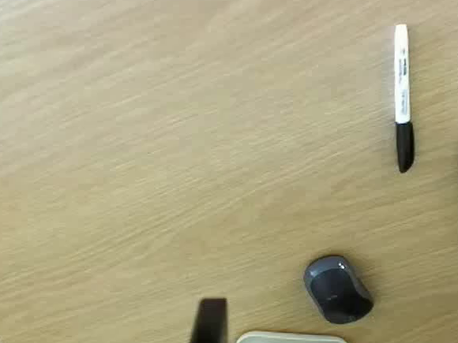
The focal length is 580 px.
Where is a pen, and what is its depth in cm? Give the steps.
Pixel: (401, 54)
Opposite edges: (398, 24), (406, 170)
Apparent span = sqrt((406 - 398)^2 + (170 - 24)^2) = 146 px
Real span: about 13.8 cm
Distance = focal length * real span / apparent span = 580 * 13.8 / 146 = 54.8 cm
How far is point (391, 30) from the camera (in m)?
0.505
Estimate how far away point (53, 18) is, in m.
0.492
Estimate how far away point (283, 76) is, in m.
0.526
